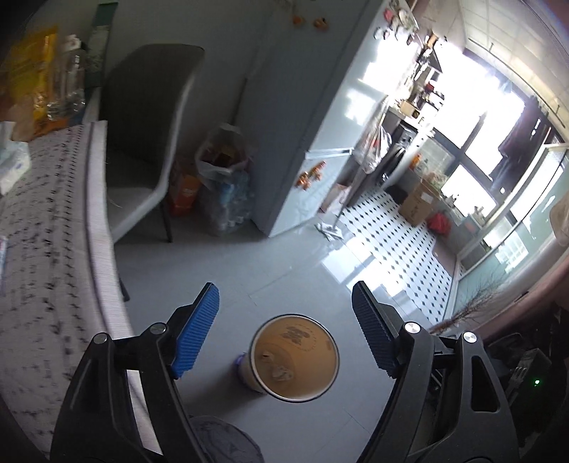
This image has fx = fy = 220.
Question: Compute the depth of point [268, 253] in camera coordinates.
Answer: 47.7in

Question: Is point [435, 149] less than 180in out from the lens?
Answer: Yes

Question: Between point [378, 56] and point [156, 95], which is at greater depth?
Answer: Point [378, 56]

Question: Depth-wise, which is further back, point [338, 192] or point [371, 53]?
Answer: Point [338, 192]

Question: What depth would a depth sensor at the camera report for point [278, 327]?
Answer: 23.2in

